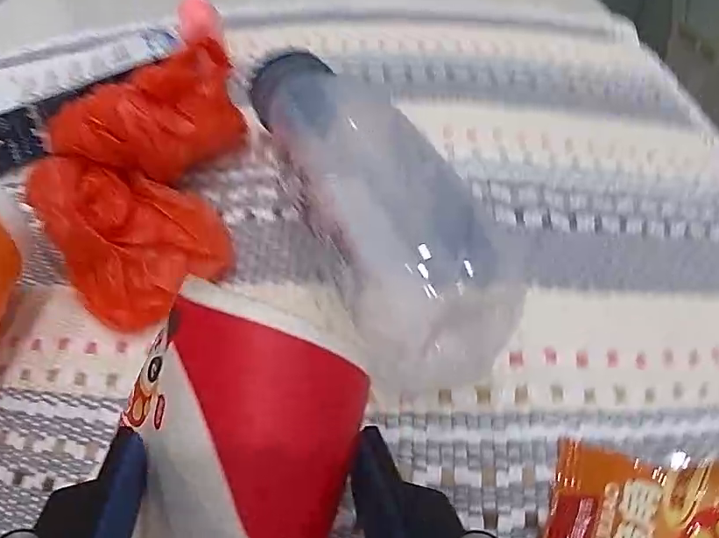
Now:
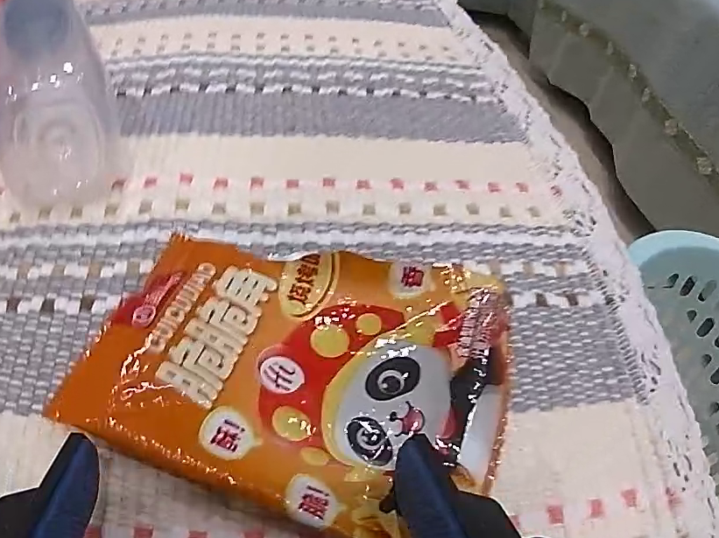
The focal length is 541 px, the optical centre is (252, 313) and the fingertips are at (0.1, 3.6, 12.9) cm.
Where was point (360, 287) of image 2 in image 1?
[717, 491]
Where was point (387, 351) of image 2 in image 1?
out of view
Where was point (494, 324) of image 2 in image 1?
out of view
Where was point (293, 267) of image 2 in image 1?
[673, 476]
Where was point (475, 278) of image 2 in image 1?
out of view
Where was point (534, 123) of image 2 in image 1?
out of view
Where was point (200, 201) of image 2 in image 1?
[572, 386]
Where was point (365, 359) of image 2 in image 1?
out of view
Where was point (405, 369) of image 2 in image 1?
out of view
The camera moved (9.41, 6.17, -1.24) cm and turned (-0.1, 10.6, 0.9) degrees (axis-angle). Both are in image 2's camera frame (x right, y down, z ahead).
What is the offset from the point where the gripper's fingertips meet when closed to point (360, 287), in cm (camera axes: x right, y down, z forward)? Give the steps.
Match in image 1: (717, 491)
Lens distortion: too large to triangulate
Depth: about 14.9 cm
Right of the camera = (x - centre x) * depth / focal length = (360 - 252) * 14.9 / 541 = 3.0 cm
Down from the camera = (y - centre y) * depth / focal length = (287 - 313) * 14.9 / 541 = -0.7 cm
Offset = (right, down, depth) - fingertips = (3.0, -0.7, 14.9) - (0.1, 3.6, 12.9) = (2.9, -4.3, 2.0) cm
If I closed now, would that point be between the fingertips? no
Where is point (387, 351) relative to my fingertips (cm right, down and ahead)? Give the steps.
Match in image 1: out of view, so can't triangulate
Depth: about 13.9 cm
Right of the camera = (x - centre x) * depth / focal length = (387 - 252) * 13.9 / 541 = 3.5 cm
Down from the camera = (y - centre y) * depth / focal length = (351 - 313) * 13.9 / 541 = 1.0 cm
Offset = (right, down, depth) - fingertips = (3.5, 1.0, 13.9) - (0.1, 3.6, 12.9) = (3.4, -2.6, 1.0) cm
If I closed now, would that point be between the fingertips? no
